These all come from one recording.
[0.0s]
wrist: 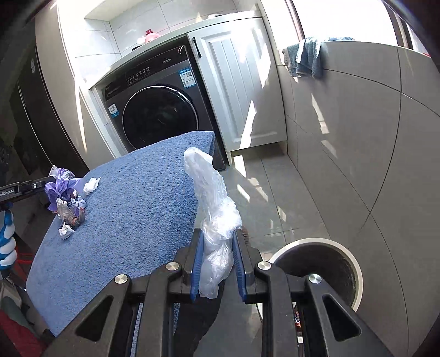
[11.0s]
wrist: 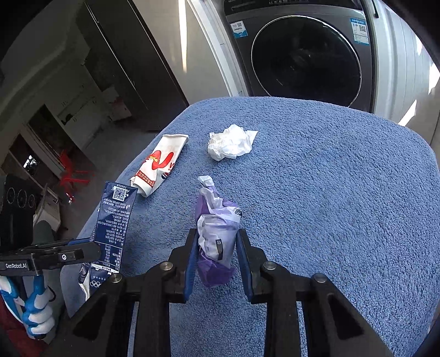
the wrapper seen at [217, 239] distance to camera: 101 mm
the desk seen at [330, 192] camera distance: 152 mm
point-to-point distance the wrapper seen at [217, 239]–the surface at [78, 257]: 132 mm
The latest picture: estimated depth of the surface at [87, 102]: 2537 mm
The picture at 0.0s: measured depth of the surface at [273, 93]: 798 mm
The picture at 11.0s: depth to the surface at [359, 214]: 125 mm
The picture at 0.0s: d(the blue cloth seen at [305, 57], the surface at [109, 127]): 1139 mm
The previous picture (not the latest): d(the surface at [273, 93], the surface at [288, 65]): 285 mm
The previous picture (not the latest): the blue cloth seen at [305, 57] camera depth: 356 mm
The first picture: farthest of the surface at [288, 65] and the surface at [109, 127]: the surface at [109, 127]
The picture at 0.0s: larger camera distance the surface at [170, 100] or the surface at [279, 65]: the surface at [170, 100]
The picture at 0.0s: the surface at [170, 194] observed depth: 289 mm
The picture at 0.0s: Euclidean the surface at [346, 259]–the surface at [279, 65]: 877 mm
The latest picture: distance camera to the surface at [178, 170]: 268 mm
